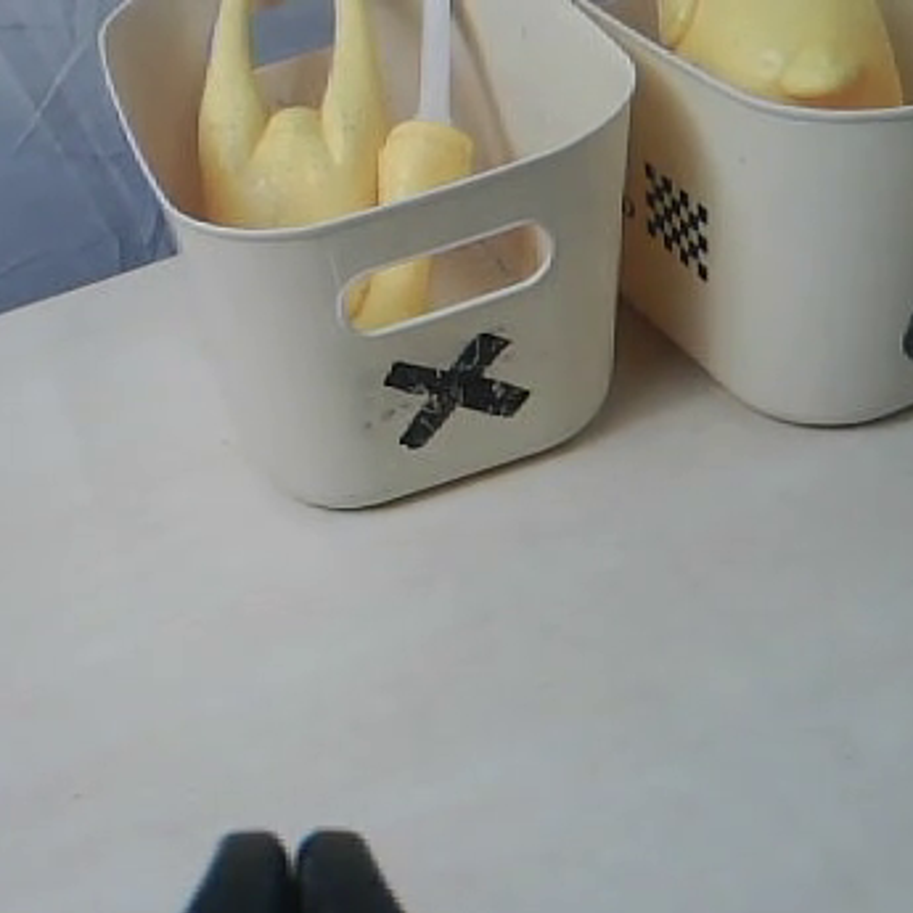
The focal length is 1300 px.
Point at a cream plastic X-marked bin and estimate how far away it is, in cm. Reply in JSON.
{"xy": [353, 416], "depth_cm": 49.7}
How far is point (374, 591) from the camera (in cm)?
51.2
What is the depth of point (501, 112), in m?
0.588
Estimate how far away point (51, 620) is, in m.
0.534
